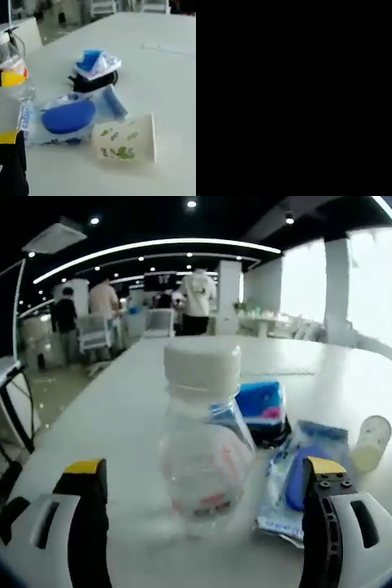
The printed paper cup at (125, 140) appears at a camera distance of 18.3 centimetres.
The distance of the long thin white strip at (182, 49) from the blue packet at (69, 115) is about 40.8 centimetres.
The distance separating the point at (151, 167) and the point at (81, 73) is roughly 27.3 centimetres.
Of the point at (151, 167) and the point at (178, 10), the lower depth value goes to the point at (151, 167).
